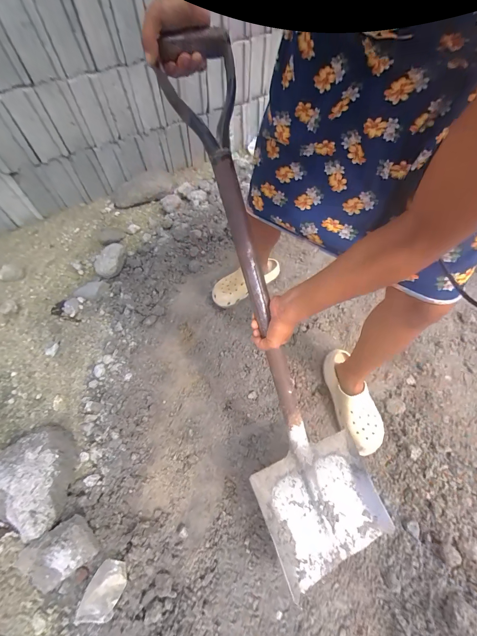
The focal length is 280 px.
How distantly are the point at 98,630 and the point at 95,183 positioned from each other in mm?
1376

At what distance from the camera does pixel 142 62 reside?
0.973 meters

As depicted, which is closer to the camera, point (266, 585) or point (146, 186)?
point (266, 585)

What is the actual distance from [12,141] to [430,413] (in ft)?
5.098

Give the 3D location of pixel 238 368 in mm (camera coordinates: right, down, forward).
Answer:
(-1, 151, 841)

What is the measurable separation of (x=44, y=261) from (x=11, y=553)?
890mm

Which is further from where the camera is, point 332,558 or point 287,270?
point 287,270

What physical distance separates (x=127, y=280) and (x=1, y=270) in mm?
451

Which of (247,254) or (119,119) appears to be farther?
(119,119)

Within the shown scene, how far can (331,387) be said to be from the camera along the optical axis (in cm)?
76.6

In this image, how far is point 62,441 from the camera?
2.259 ft

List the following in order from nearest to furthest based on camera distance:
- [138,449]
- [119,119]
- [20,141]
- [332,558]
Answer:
1. [332,558]
2. [138,449]
3. [20,141]
4. [119,119]

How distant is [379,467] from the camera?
0.692 metres

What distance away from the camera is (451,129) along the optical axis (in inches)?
7.15

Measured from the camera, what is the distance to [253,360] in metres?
0.850

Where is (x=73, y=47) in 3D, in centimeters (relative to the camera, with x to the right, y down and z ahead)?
(-51.2, -84.0, 86.3)

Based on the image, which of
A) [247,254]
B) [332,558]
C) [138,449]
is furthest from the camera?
[138,449]

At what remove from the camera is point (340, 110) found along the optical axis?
0.385 meters

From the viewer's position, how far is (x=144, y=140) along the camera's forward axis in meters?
1.177

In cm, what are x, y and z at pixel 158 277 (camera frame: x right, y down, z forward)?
(-28.0, -14.0, 97.4)

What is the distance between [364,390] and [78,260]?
3.494 feet

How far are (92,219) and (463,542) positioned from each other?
1.536 meters

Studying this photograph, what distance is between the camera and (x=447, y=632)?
497mm
